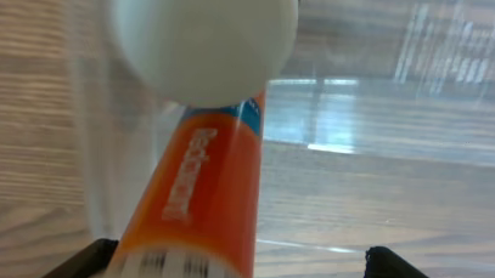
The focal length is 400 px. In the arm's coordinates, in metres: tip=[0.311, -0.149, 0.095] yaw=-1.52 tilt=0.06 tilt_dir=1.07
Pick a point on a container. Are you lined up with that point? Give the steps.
Container: pixel (446, 131)
Where the gripper would land: (251, 103)
Error right in the image ≈ 0.095 m
Error up in the image ≈ -0.012 m
Image right, in the arm's axes = (cos(yaw), sin(yaw)) = (cos(-1.52), sin(-1.52)) = (0.051, -0.999)
Image up, in the arm's axes = (-sin(yaw), cos(yaw)) = (0.999, 0.051)
Move = error right * image right + error up * image up = 0.095 * (0.051, -0.999) + (-0.012) * (0.999, 0.051) = (-0.007, -0.096) m
Target = tip + move = (0.311, -0.149) + (-0.007, -0.096) = (0.304, -0.245) m
Distance to move = sqrt((-0.007)^2 + (-0.096)^2) = 0.096 m
Lined up (within 0.02 m)? 0.096 >= 0.02, so no
